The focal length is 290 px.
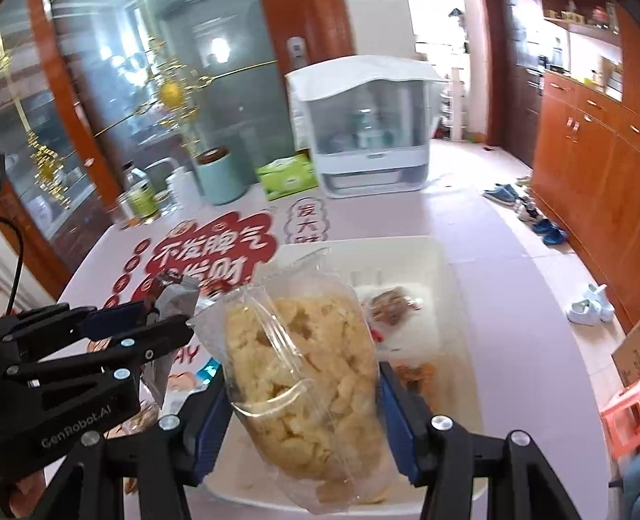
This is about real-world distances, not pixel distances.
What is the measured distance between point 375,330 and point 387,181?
0.374m

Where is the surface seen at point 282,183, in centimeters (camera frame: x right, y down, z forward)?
(-8.6, -18.1, 65.2)

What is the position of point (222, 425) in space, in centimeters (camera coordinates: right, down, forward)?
(-3.4, 5.8, 8.3)

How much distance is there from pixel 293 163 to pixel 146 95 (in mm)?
477

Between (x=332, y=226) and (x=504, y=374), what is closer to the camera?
(x=504, y=374)

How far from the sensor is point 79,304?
521 mm

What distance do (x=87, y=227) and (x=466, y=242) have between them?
1.961 meters

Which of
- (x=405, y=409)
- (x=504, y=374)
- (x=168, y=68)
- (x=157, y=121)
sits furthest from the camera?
(x=157, y=121)

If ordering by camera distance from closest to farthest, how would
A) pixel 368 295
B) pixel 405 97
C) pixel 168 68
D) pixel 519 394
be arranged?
pixel 519 394, pixel 368 295, pixel 405 97, pixel 168 68

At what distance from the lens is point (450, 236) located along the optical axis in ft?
1.589

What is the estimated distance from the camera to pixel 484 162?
2265mm

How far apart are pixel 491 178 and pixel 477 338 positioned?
2.254 metres

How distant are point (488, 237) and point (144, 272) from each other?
0.724 m

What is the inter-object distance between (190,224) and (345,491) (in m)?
0.700

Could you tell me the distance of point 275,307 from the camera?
0.101 meters

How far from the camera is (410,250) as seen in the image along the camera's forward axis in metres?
0.373

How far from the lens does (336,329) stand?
9.9 centimetres

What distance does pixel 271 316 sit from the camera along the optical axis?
0.323 feet

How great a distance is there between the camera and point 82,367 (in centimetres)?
7.9

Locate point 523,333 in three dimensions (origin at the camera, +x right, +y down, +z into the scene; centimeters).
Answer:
(29.2, 9.3, 31.7)

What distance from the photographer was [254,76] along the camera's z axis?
1.982ft

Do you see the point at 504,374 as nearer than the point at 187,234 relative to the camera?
Yes

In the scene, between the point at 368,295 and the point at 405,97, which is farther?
the point at 405,97
